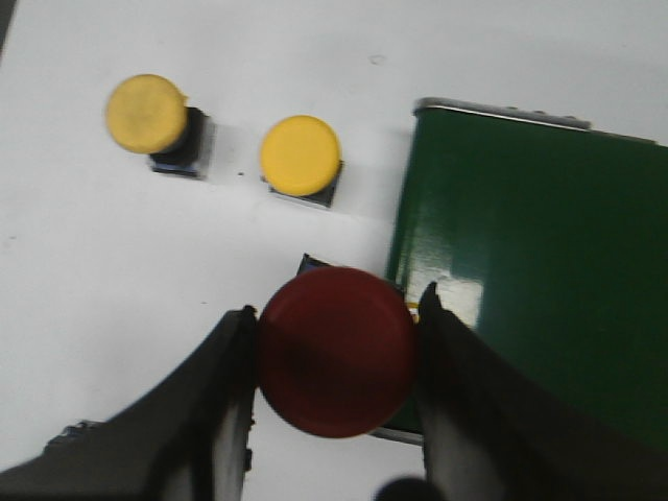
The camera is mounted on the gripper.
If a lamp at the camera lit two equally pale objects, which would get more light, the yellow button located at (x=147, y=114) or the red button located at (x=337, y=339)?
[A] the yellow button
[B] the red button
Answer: B
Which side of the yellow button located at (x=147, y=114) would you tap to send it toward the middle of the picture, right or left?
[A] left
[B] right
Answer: A
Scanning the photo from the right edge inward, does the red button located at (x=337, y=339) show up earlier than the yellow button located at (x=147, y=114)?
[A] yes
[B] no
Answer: A
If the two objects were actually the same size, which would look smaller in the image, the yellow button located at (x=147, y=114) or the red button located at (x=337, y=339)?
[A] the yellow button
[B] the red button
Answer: A
